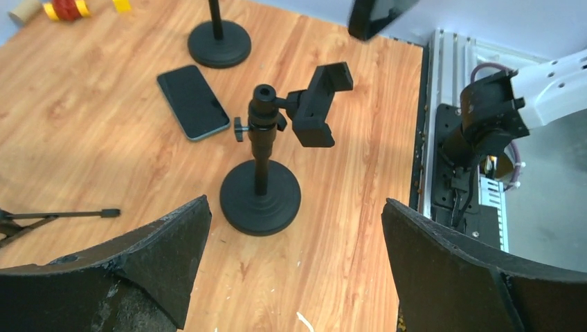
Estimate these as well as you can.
how far r the fingers from the small white scrap at pixel [300, 316]
Measure in millimetres. Number only. Answer: 268
Does the tripod at pixel [15, 231] sit on the left-hand side of the gripper in this picture? Answer yes or no. Answer: yes
Forward distance along the approach axis, fingertips to the tripod at pixel [15, 231]? Measure in millimetres. Number only. Answer: 81
